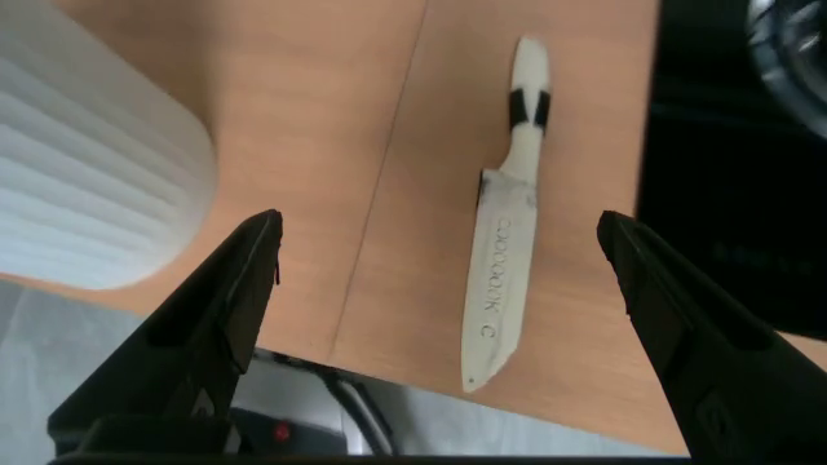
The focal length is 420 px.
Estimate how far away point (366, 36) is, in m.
0.394
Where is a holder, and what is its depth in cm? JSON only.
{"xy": [91, 181], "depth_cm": 23.6}
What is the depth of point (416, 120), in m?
0.370
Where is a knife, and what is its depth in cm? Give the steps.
Location: (508, 258)
Edge pixels: (484, 384), (530, 39)
Apparent span = √((530 - 484)² + (384 - 39)²) = 348 px
Real span ≈ 28.7 cm
Depth = focal length × real span / apparent span = 420 × 28.7 / 348 = 34.6 cm
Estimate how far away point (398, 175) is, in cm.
35.8
